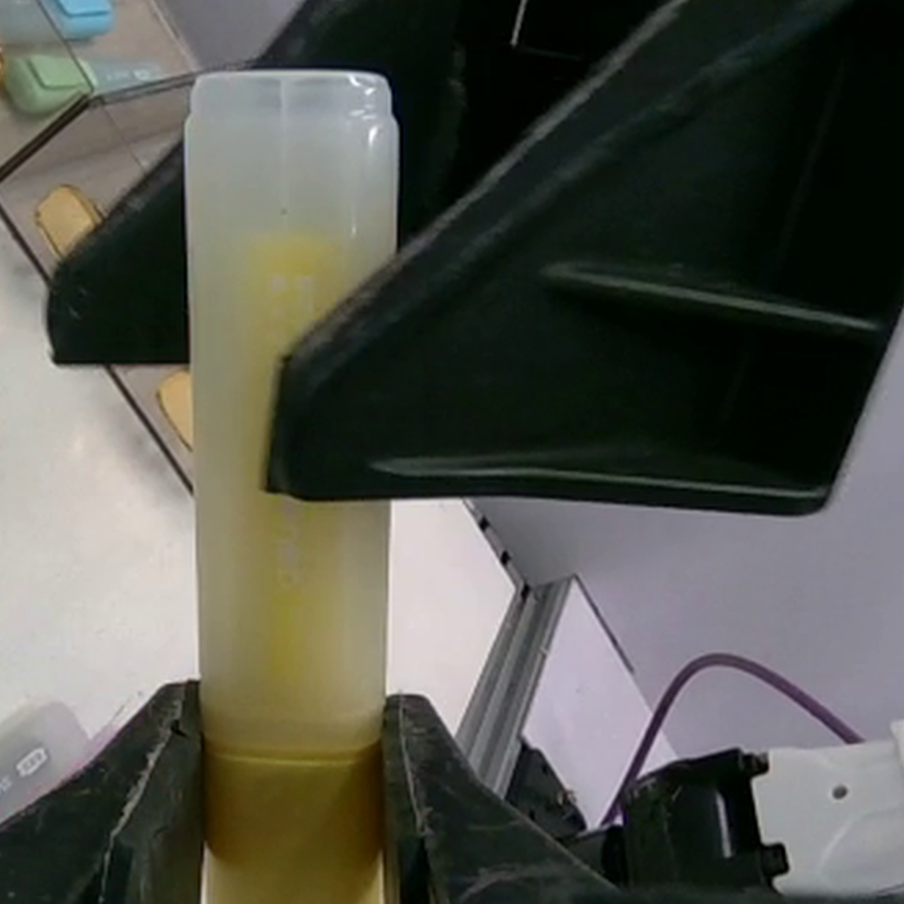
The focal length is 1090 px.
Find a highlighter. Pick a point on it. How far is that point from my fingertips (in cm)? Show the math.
Where the fingertips would meet: at (298, 716), depth ≈ 14.9 cm
Highlighter: at (288, 144), depth ≈ 11.1 cm
Ahead = object depth - fingertip depth = 11.1 - 14.9 = -3.8 cm
Right of the fingertips ≈ 0.0 cm
Down from the fingertips ≈ -6.3 cm
Total distance = √(ahead² + right² + down²) = √((-3.8)² + 0.0² + (-6.3)²) = 7.4 cm
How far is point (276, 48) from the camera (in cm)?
14.5
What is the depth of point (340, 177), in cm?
11.2
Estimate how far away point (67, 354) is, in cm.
13.7
